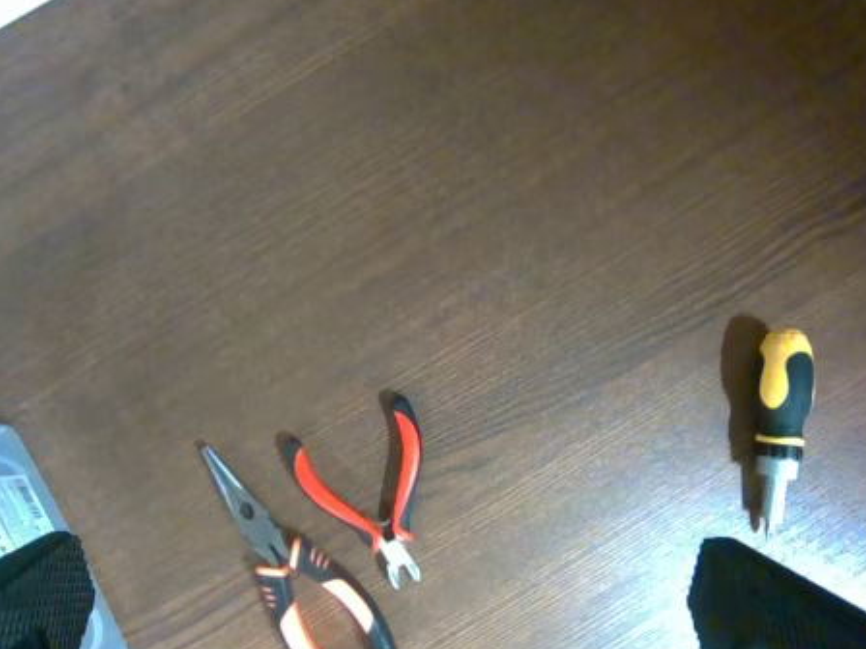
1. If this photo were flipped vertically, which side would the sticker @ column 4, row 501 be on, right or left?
Left
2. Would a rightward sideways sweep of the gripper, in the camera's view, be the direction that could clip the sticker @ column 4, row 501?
No
